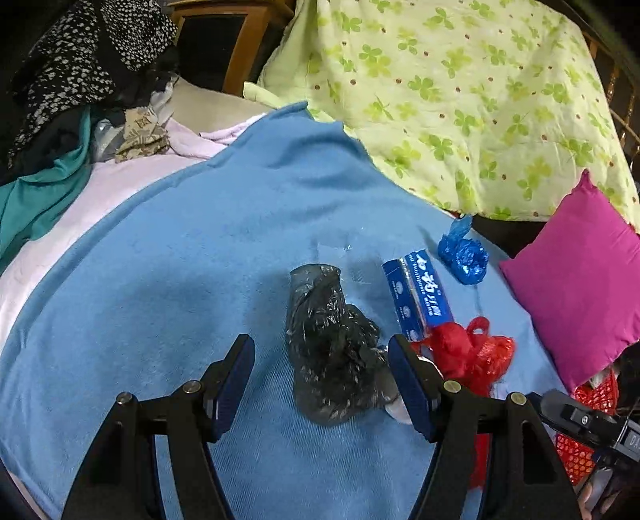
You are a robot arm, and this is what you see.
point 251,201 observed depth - 312 mm.
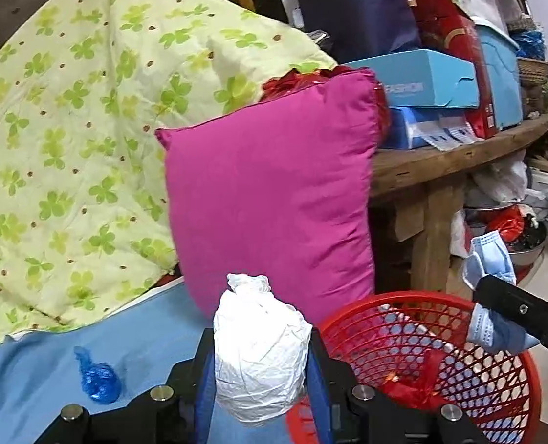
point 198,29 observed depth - 621 mm.
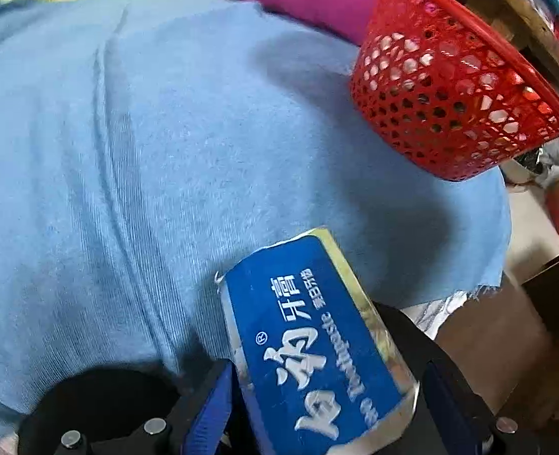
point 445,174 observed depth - 233 mm.
